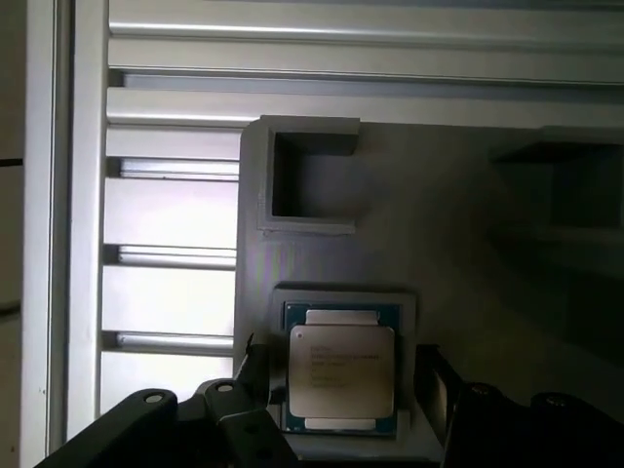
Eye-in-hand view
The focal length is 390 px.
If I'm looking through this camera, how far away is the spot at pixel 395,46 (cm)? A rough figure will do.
~17 centimetres
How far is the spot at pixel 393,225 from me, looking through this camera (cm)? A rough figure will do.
~16 centimetres
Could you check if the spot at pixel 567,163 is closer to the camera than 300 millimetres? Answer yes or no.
yes
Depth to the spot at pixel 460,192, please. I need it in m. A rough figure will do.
~0.16 metres
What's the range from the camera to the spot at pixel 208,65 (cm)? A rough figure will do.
~17 centimetres
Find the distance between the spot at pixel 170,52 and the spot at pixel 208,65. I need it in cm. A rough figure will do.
~2 centimetres
